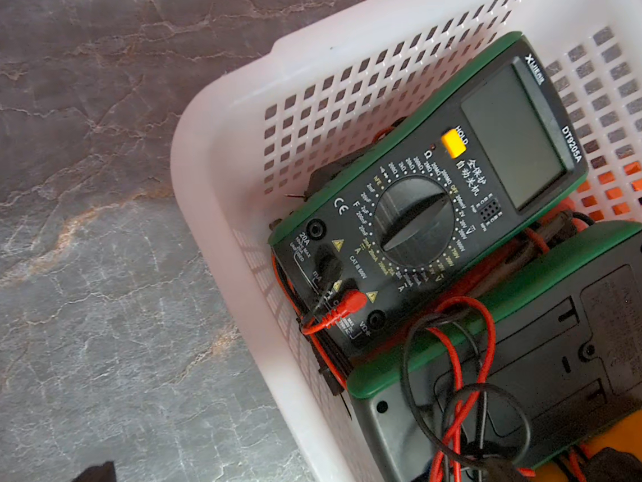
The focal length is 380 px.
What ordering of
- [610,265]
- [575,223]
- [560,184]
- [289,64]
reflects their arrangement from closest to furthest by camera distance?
1. [289,64]
2. [610,265]
3. [560,184]
4. [575,223]

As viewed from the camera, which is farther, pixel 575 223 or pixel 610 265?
pixel 575 223

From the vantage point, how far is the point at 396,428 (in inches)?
6.62

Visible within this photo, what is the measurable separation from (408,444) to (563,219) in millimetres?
150

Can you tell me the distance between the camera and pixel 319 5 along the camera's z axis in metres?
0.288

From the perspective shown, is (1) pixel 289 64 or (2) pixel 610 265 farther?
(2) pixel 610 265

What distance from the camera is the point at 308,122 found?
0.200 meters

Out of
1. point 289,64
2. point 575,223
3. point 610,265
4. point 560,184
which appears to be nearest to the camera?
point 289,64

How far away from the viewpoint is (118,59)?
24.3 centimetres

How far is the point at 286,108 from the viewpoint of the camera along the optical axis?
0.178m

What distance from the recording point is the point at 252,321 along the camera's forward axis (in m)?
0.142

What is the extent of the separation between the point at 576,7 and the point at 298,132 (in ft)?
0.568

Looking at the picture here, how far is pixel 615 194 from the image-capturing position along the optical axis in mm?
258

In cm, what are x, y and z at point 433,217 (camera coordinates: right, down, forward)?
(5.7, -1.1, 20.0)

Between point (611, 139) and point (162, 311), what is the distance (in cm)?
29.8

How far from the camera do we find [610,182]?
256mm

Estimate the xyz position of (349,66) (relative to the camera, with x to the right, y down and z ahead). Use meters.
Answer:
(0.012, -0.074, 0.180)

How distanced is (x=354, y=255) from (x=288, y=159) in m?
0.066

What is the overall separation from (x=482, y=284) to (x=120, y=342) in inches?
8.41

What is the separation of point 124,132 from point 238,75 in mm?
124

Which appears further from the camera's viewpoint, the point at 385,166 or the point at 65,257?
the point at 65,257

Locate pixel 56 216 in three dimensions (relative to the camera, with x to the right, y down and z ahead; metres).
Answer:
(-0.160, -0.014, 0.221)

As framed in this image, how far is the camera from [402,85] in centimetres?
22.8
